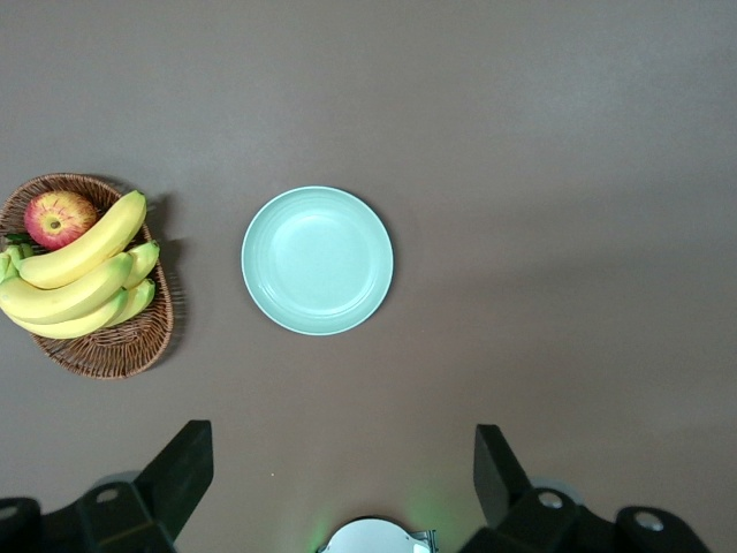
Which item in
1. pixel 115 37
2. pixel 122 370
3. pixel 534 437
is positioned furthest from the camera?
pixel 534 437

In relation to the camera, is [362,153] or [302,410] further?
[302,410]

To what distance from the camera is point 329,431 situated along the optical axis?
2.184 feet

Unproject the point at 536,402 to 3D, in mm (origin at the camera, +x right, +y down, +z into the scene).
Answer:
(242, 179, 655)

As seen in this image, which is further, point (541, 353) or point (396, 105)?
point (541, 353)

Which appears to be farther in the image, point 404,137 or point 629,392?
point 629,392

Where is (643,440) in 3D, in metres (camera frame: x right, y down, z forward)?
(0.411, 0.241, 0.671)

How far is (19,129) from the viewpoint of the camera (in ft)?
1.854

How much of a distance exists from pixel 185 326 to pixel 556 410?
0.552 metres

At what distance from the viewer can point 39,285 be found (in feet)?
1.724

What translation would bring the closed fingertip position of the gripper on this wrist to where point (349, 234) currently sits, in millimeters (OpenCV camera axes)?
(-20, -125, 429)

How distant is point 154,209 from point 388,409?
0.428 metres

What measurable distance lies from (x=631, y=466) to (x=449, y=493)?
0.927 ft

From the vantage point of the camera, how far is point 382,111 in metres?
0.563

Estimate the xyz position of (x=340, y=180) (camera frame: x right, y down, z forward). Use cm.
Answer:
(-4.2, -13.2, 58.3)

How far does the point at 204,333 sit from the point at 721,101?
748mm

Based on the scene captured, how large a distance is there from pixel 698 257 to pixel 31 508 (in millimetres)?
736

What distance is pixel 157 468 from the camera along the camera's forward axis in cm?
11.8

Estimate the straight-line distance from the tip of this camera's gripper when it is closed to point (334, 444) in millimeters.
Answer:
540

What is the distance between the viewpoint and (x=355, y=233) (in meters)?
0.593

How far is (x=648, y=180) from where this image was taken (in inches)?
23.04

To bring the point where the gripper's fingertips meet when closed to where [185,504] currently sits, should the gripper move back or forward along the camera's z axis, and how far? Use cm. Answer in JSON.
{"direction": "back", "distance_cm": 3.4}

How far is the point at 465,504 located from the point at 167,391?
487 millimetres

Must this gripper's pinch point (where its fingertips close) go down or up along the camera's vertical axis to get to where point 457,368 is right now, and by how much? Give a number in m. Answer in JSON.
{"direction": "down", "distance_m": 0.062}

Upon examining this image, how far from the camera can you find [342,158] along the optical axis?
22.69 inches

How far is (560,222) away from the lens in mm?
597

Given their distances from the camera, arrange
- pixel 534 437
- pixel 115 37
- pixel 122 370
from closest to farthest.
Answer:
pixel 115 37 < pixel 122 370 < pixel 534 437
